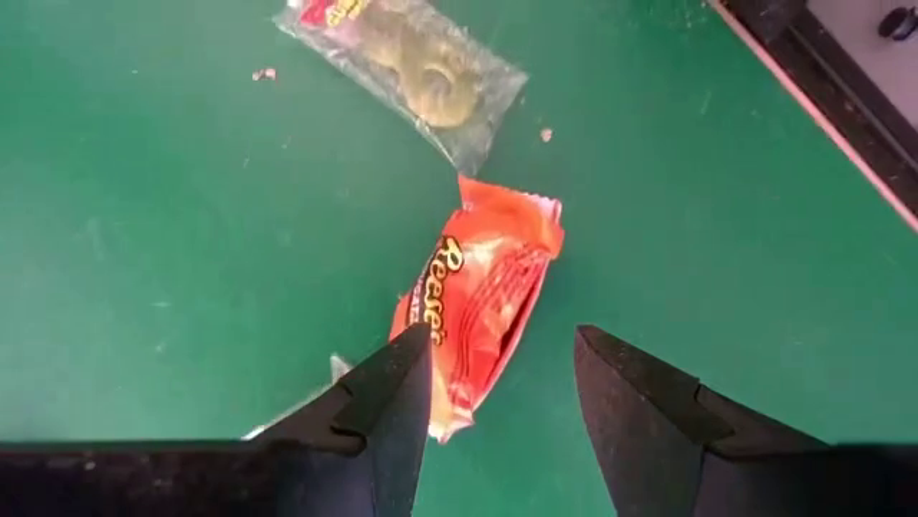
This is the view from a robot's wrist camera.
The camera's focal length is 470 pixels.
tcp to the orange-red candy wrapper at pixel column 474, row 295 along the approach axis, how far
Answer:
Around 0.031 m
